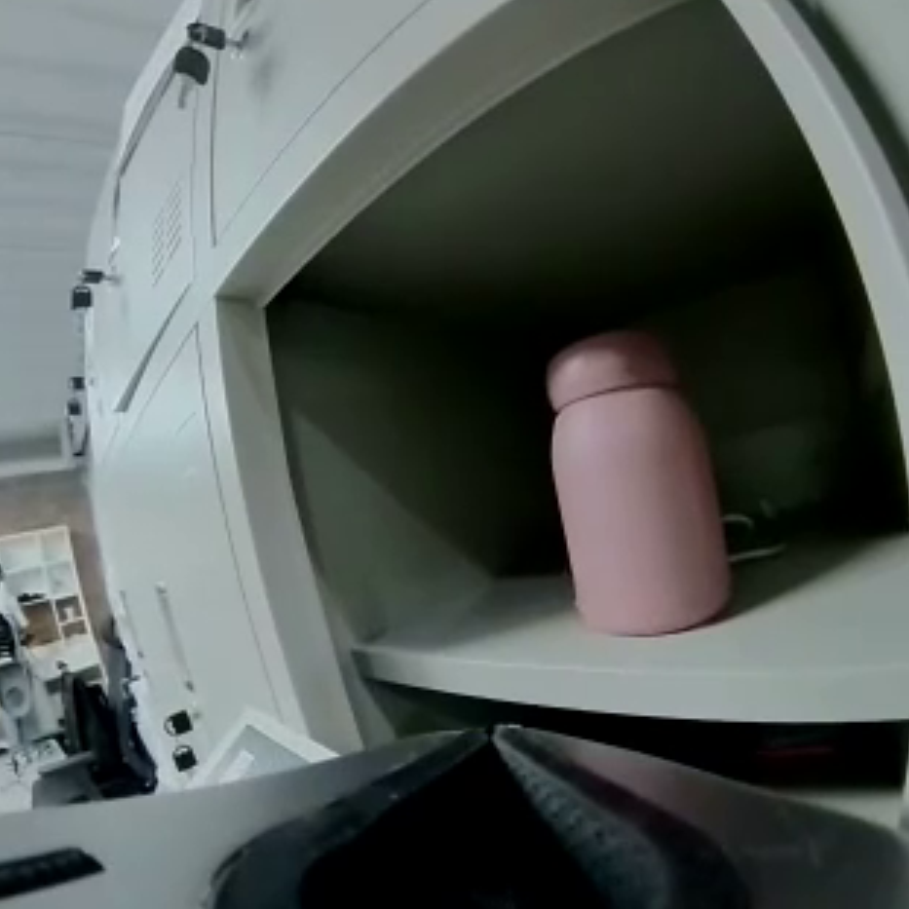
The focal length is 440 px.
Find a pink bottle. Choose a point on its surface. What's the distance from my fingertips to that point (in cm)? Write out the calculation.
Where the fingertips would meet: pixel (464, 721), depth: about 10.7 cm
Pink bottle: pixel (638, 483), depth: about 17.8 cm
Ahead = object depth - fingertip depth = 17.8 - 10.7 = 7.1 cm
Right of the fingertips: about 6.8 cm
Down from the fingertips: about -6.5 cm
Straight-line distance = sqrt(ahead^2 + right^2 + down^2) = sqrt(7.1^2 + 6.8^2 + (-6.5)^2) = 11.8 cm
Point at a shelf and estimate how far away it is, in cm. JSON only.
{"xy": [723, 650], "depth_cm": 15.3}
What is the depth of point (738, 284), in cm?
38.2
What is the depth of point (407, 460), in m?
0.329
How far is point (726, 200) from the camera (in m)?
0.223
